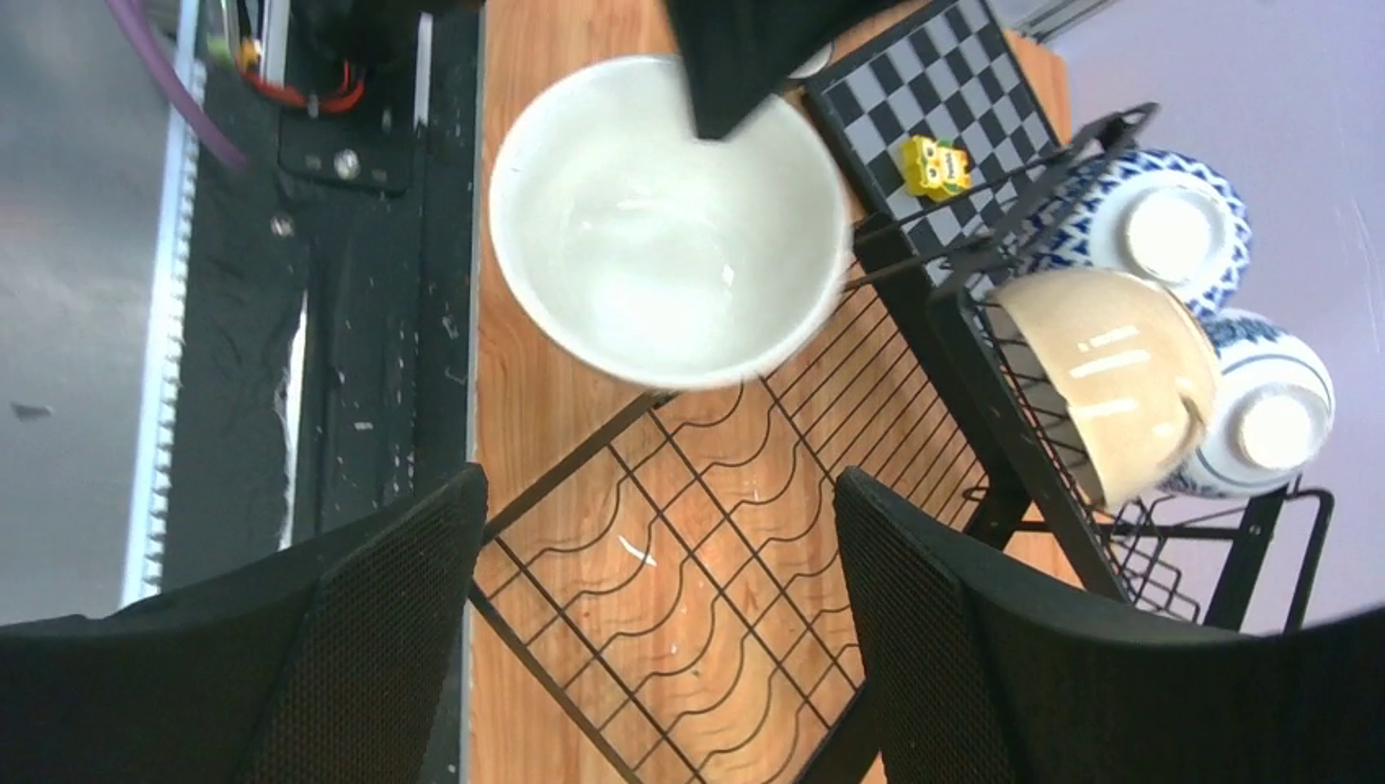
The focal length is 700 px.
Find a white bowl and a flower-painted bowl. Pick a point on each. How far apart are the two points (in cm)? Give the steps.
White bowl: pixel (670, 237), depth ≈ 27.7 cm
Flower-painted bowl: pixel (1276, 404), depth ≈ 37.2 cm
Difference across the image ≈ 33.0 cm
Depth difference = 37.2 - 27.7 = 9.5 cm
Total distance = √(difference across the image² + depth difference²) = √(33.0² + 9.5²) = 34.3 cm
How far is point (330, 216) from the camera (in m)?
0.399
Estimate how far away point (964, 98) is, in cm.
69.9
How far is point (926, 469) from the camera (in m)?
0.627
